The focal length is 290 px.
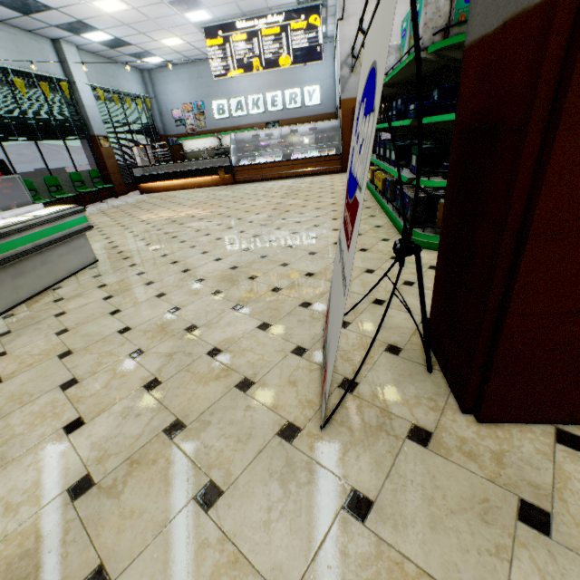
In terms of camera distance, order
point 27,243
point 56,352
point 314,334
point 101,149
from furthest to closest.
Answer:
point 101,149 > point 27,243 > point 56,352 > point 314,334

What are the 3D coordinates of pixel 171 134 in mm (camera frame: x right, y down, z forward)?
(-6254, -8219, 15336)

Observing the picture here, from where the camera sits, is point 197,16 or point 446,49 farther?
point 197,16

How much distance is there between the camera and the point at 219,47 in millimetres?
10008

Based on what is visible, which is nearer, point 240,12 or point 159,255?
point 159,255

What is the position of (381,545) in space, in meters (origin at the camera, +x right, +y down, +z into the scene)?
(0.32, 0.91, 1.03)

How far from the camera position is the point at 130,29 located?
30.9ft

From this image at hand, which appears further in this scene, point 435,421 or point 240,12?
point 240,12

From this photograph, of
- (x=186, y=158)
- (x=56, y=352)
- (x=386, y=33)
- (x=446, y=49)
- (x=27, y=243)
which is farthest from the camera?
(x=186, y=158)

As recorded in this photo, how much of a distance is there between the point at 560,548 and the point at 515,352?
65cm

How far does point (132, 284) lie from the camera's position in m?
3.44

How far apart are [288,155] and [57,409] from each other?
11.1 metres

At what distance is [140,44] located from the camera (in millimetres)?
10797

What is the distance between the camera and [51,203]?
9.18 m

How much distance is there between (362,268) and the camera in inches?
122

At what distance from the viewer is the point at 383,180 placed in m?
5.40

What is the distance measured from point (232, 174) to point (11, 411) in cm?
1037

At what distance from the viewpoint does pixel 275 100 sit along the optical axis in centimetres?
1404

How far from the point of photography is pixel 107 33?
952cm

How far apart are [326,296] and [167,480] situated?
1.79 metres

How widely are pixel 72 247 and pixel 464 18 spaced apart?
501cm

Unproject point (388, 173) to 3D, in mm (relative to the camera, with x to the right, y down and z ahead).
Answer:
(1832, -2169, 5402)

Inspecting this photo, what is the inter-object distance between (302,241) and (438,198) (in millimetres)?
1779
